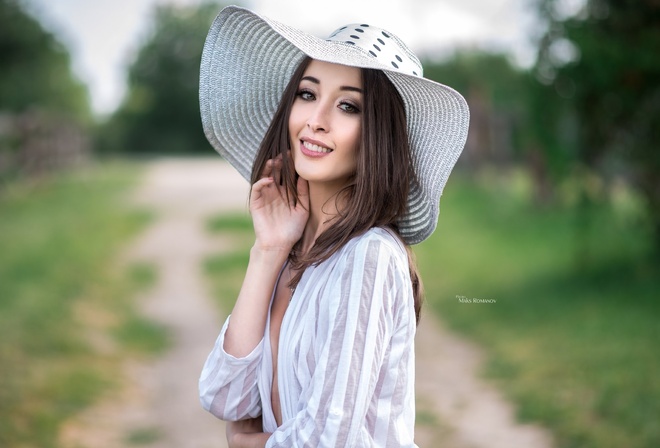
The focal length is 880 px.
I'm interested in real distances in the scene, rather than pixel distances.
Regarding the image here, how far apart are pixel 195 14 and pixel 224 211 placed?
38495 millimetres

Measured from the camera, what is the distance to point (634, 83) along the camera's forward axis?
731 centimetres

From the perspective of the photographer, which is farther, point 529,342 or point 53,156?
point 53,156

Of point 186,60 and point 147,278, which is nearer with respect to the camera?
point 147,278

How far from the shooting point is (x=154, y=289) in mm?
8891

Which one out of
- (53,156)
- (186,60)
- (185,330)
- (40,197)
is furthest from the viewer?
(186,60)

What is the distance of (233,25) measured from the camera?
2.34 meters

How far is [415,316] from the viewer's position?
2.05 meters

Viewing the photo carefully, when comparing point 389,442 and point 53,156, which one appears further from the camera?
point 53,156

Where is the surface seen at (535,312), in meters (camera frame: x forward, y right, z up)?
(7.39, 1.73, -0.75)

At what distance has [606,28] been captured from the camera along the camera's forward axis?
744cm

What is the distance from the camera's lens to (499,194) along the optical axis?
16344 mm

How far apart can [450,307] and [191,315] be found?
7.74ft

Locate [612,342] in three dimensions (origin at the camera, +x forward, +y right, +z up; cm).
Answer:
(633, 204, -86)

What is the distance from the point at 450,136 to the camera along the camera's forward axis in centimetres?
209

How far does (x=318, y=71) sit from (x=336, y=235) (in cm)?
40

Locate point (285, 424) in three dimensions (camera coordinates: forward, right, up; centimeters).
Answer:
(187, -9, -43)

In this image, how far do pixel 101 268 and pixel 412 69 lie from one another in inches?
313

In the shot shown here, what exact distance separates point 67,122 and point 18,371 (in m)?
18.5

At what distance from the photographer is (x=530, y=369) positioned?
605cm

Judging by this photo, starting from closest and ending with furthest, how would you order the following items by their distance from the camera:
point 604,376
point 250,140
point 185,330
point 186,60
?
1. point 250,140
2. point 604,376
3. point 185,330
4. point 186,60

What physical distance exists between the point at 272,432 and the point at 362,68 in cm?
89

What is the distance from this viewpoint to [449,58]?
23.1 metres
